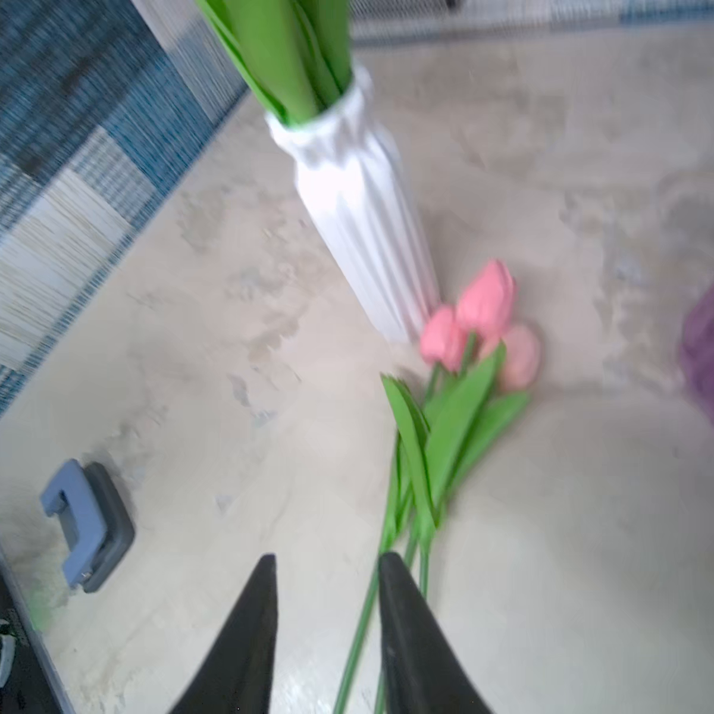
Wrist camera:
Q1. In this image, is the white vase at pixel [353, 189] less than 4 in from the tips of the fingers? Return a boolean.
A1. false

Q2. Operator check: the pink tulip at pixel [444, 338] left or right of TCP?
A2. right

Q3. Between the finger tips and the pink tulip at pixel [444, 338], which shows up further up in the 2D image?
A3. the pink tulip at pixel [444, 338]

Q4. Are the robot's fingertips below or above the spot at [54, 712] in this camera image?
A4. above

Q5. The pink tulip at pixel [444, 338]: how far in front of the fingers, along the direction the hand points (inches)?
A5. 8

